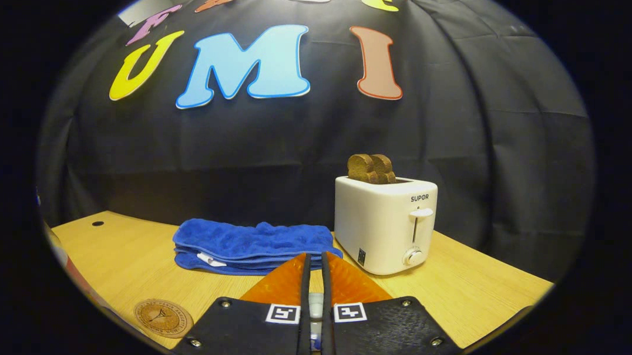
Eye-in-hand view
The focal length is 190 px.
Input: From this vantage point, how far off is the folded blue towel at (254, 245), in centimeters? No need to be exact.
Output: 31 centimeters.
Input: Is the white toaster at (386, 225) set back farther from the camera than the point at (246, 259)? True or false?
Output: False.
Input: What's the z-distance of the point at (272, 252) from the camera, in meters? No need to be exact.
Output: 0.28 meters.
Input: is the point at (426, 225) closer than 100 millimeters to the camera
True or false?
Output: False.
